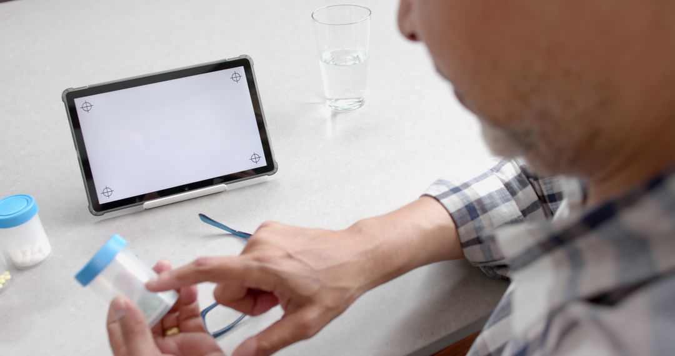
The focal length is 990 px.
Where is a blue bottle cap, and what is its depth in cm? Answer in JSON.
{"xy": [100, 260], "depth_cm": 86.7}
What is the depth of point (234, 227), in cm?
106.2
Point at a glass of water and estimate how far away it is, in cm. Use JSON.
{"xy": [343, 53], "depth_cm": 122.3}
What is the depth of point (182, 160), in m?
1.090
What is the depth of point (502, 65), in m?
0.750
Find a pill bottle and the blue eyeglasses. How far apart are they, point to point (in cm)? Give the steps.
Pill bottle: at (125, 280), depth ≈ 88.3 cm
Blue eyeglasses: at (215, 304), depth ≈ 96.6 cm
Offset across the image ≈ 7.7 cm
Depth offset = 96.6 − 88.3 = 8.3 cm
Distance = √(offset across the image² + depth offset²) = √(7.7² + 8.3²) = 11.3 cm
